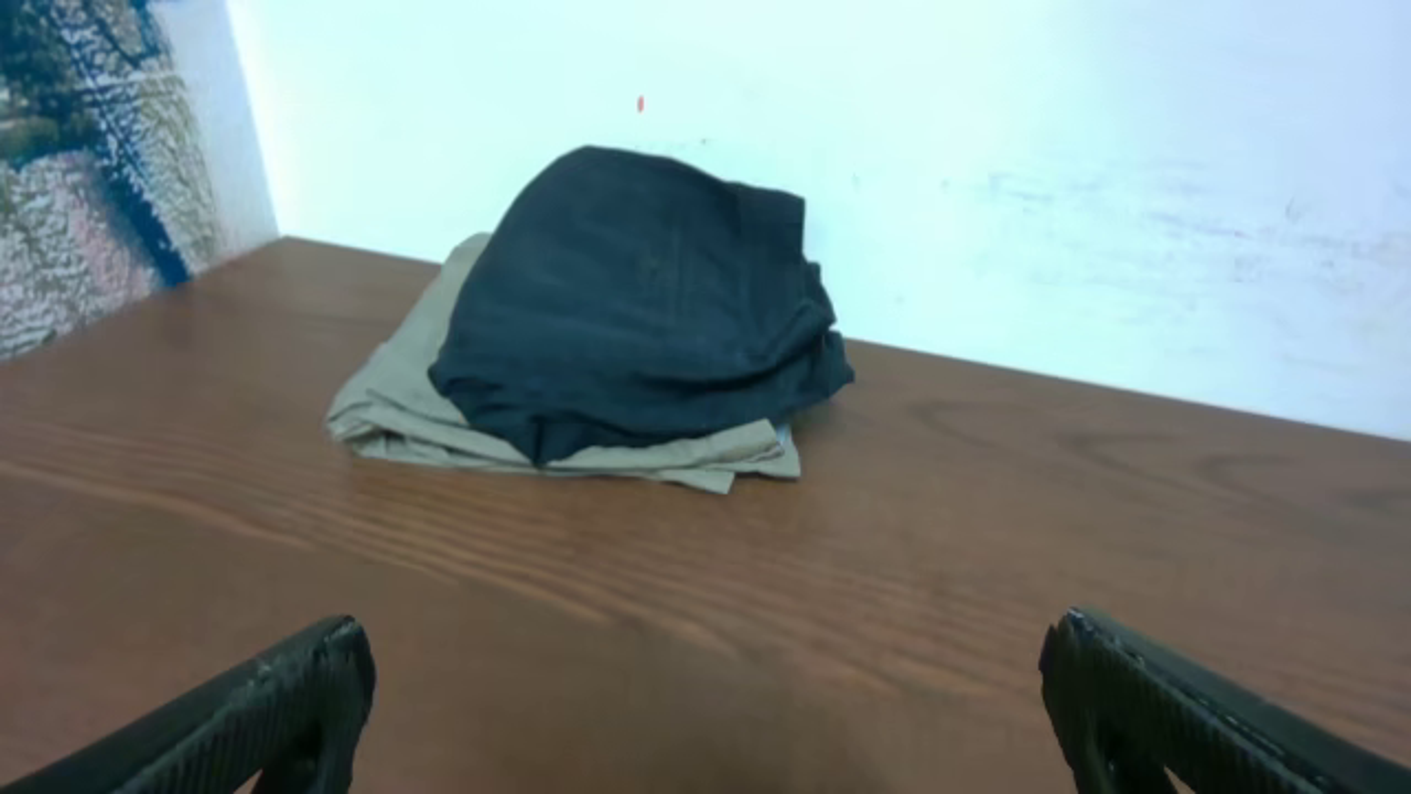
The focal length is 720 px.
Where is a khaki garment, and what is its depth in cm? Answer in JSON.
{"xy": [393, 420], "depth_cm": 40.8}
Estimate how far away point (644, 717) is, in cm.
30.3
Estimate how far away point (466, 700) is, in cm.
30.0
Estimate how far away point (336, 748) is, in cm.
8.6
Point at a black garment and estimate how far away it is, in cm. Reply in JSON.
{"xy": [640, 338], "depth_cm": 42.5}
